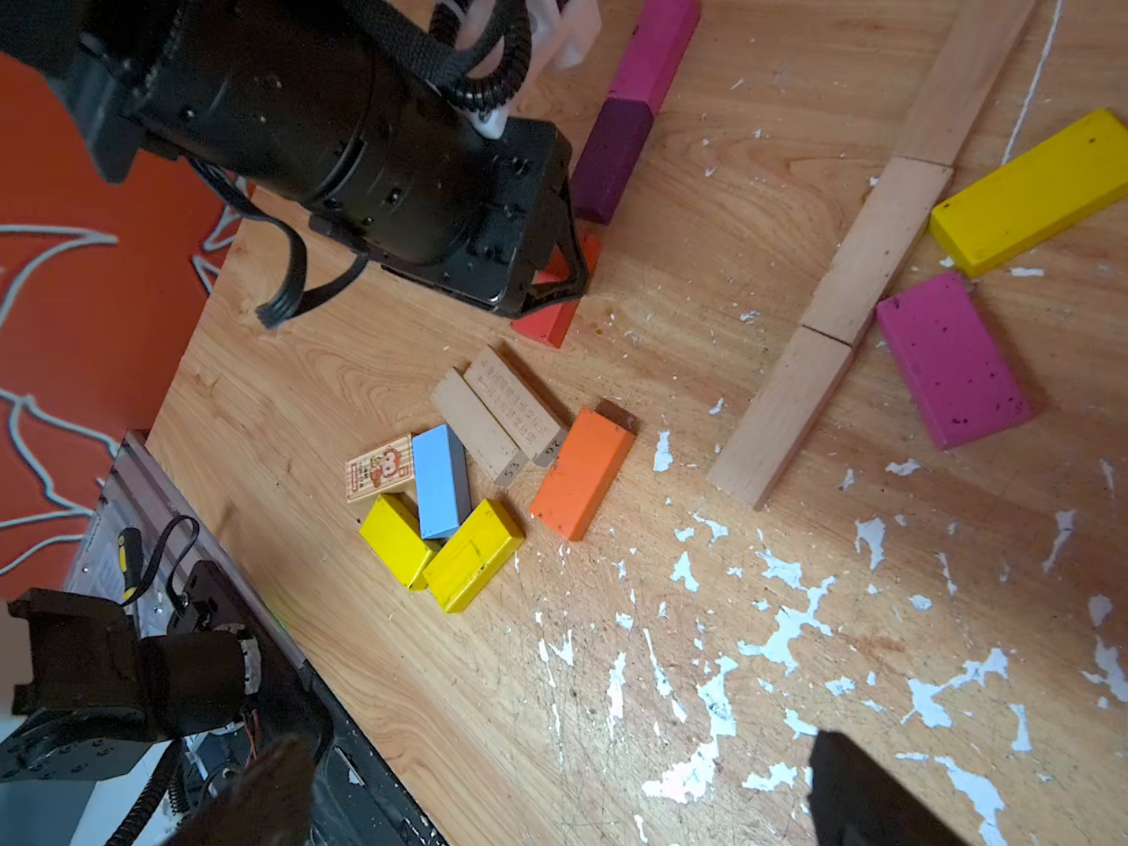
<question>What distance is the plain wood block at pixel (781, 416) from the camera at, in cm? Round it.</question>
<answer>23 centimetres</answer>
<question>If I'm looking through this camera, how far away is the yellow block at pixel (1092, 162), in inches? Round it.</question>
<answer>8 inches</answer>
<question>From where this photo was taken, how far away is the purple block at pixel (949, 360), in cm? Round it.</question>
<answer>20 centimetres</answer>
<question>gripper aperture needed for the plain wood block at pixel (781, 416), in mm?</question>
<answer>26 millimetres</answer>
